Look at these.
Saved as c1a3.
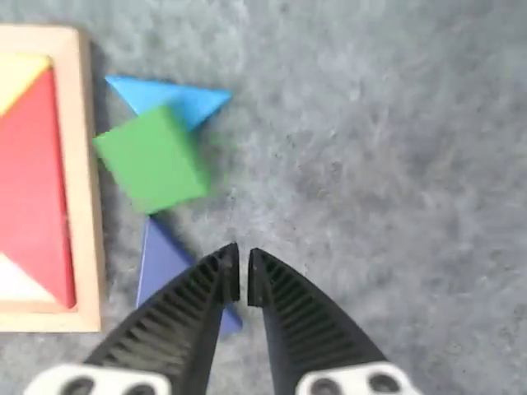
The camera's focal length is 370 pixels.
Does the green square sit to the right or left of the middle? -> left
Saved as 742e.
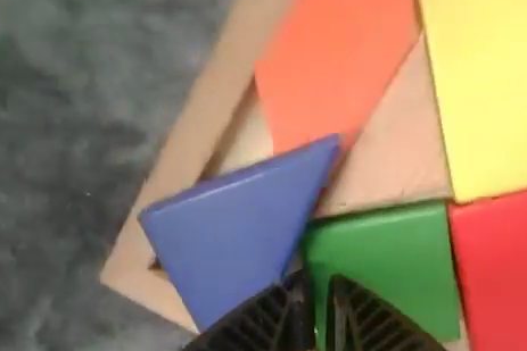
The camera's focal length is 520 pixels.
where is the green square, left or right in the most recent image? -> right
